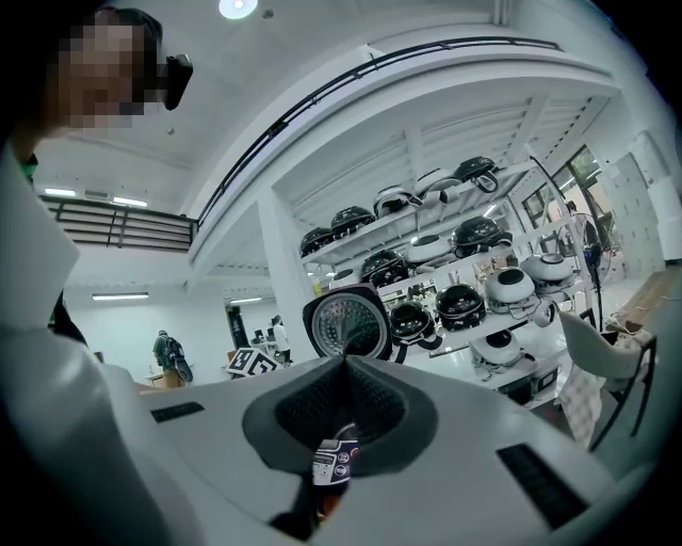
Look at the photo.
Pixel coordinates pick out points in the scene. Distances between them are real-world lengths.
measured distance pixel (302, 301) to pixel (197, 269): 8.1 ft.
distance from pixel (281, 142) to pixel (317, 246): 3.5 ft.
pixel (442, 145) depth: 5.1 ft.
